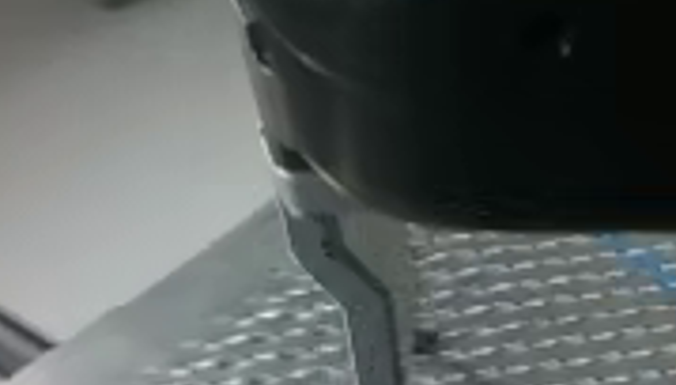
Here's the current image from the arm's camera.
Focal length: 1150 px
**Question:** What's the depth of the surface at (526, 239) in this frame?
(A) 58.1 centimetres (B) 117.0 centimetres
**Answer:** A

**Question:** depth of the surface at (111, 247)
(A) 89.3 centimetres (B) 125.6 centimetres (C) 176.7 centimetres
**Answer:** C

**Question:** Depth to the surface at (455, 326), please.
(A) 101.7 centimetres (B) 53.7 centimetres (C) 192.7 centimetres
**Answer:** B

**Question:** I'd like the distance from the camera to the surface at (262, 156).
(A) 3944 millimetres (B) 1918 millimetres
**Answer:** B

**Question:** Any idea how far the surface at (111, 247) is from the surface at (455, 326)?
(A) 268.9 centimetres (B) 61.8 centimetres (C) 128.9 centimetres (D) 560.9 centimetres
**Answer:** C

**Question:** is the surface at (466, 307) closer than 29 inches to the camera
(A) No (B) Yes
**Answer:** B

